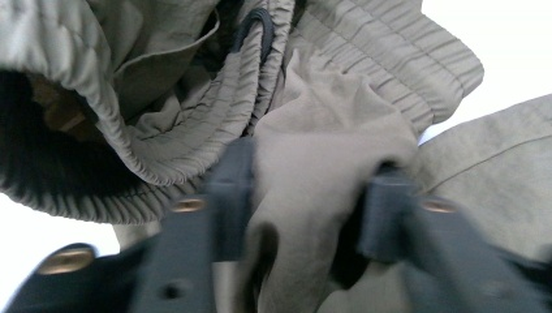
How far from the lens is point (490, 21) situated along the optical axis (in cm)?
16.4

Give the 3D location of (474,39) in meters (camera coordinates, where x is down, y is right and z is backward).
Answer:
(-0.068, 0.115, -0.162)

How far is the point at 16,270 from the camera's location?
0.636 ft

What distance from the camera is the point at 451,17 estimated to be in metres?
0.172

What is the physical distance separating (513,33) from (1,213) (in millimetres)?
372

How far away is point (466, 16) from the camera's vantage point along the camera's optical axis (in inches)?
6.68

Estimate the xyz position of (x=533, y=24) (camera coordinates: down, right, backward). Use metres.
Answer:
(-0.074, 0.143, -0.157)

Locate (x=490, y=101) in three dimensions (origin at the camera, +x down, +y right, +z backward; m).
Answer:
(-0.028, 0.106, -0.139)

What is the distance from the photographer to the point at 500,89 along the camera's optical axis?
146mm

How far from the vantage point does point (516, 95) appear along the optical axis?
0.143 m

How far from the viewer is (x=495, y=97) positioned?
0.466 ft

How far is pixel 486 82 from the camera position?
14.8cm

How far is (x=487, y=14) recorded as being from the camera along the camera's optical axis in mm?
166

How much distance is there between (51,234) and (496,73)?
297mm
